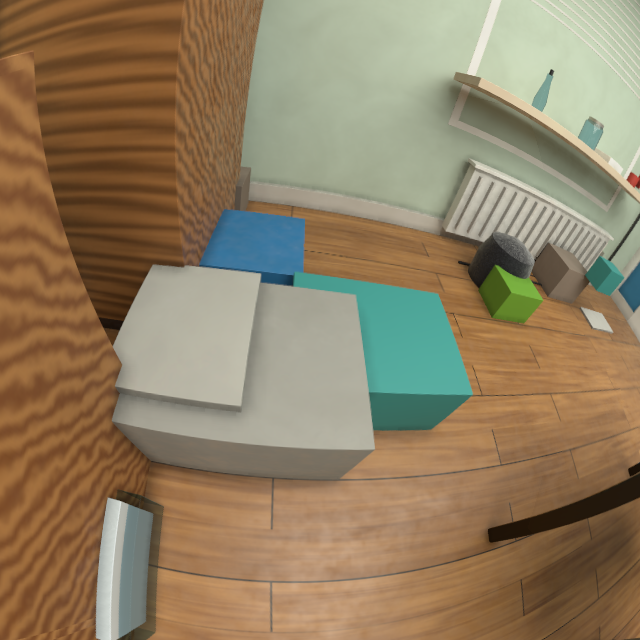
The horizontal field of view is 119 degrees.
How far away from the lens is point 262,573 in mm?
545

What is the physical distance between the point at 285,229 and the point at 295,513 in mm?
911

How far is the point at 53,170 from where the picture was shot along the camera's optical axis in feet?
1.52

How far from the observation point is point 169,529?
0.56 meters

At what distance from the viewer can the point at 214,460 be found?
0.60m

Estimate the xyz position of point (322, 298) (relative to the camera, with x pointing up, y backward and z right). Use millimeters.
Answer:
(55, -784, 6)

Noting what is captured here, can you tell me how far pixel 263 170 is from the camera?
1.50m

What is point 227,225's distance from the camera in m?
1.03

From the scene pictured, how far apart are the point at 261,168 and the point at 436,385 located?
1.38m

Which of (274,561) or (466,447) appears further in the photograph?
(466,447)

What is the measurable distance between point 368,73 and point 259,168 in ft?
2.48

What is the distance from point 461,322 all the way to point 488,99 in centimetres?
119.7

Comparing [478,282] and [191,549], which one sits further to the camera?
[478,282]

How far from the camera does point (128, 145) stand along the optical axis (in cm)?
46.6

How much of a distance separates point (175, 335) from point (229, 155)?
2.466 feet

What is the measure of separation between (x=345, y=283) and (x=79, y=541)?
2.932 feet

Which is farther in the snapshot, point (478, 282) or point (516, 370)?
point (478, 282)

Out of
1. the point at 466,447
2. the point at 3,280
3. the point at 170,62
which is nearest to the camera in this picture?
the point at 3,280

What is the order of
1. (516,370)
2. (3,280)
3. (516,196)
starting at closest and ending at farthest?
(3,280)
(516,370)
(516,196)

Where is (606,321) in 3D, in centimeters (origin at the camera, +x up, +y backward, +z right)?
(-1.2, -169.3, 228.2)

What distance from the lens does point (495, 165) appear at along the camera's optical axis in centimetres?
143.2

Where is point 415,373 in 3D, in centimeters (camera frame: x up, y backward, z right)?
(-13.3, -73.3, 23.8)

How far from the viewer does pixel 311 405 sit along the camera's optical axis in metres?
0.58
